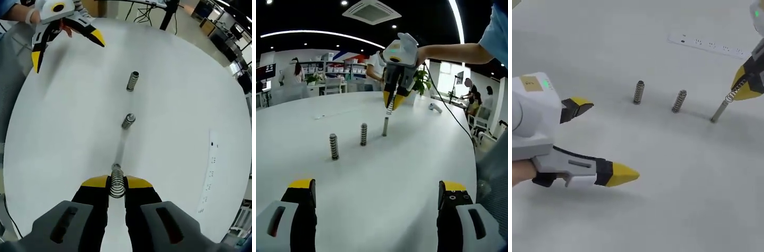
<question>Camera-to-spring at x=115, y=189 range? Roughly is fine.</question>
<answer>4 in, roughly.</answer>
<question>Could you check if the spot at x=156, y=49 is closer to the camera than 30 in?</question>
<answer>Yes.</answer>
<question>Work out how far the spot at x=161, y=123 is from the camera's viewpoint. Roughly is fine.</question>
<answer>Depth: 9 in.</answer>
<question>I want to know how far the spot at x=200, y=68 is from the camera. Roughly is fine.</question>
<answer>Depth: 13 in.</answer>
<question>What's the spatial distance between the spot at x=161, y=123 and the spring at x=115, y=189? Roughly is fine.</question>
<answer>I get 7 in.</answer>
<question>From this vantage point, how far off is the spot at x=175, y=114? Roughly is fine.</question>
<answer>10 in from the camera.</answer>
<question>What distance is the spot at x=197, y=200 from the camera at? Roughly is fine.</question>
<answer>The spot at x=197, y=200 sits about 9 in away.</answer>
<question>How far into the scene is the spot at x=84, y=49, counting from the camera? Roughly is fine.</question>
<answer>Estimated at 10 in.</answer>
